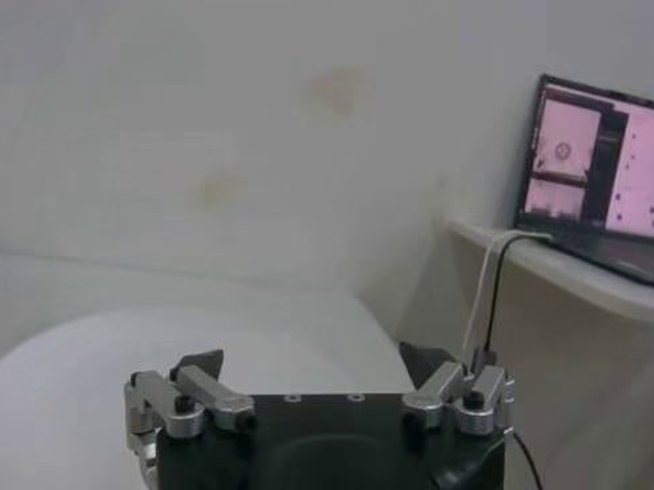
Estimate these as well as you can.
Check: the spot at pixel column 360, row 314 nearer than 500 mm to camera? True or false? false
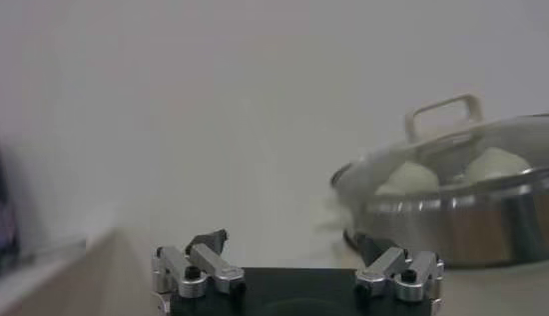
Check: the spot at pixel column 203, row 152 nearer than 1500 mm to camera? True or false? true
